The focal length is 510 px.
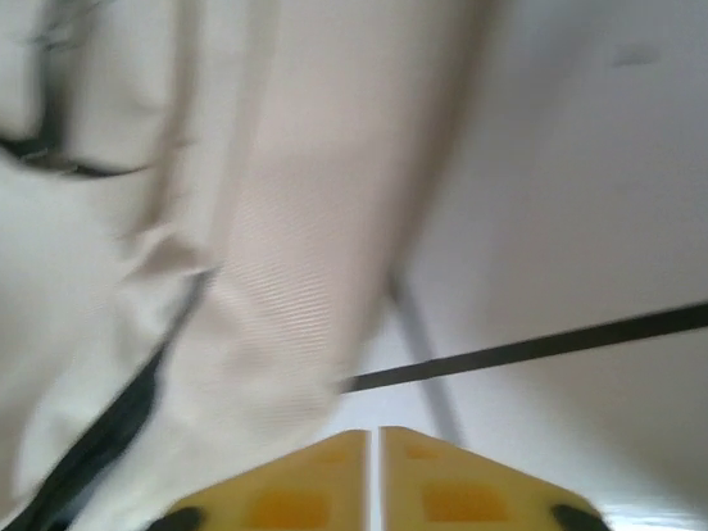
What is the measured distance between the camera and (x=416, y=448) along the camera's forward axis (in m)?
0.080

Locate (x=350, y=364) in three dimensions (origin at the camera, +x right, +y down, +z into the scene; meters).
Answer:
(-0.001, 0.026, 0.133)

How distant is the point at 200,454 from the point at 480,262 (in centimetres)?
10.5

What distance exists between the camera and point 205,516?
6.3cm

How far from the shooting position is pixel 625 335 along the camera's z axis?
0.086 m

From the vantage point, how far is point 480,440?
4.41 inches

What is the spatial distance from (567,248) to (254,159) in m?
0.076

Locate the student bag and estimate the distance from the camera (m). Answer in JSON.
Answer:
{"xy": [276, 250], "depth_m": 0.128}

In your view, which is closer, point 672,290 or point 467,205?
point 672,290

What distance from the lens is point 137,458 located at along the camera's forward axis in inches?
6.39

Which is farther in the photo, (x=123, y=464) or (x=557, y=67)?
(x=123, y=464)

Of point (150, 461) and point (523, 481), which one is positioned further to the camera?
point (150, 461)

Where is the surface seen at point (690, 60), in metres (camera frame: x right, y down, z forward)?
(0.050, -0.030, 0.073)

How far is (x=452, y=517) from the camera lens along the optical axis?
0.236 ft

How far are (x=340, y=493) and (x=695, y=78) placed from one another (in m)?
0.078

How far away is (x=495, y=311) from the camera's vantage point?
104 millimetres

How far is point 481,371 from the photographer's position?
109 mm

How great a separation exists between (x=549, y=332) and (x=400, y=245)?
39mm
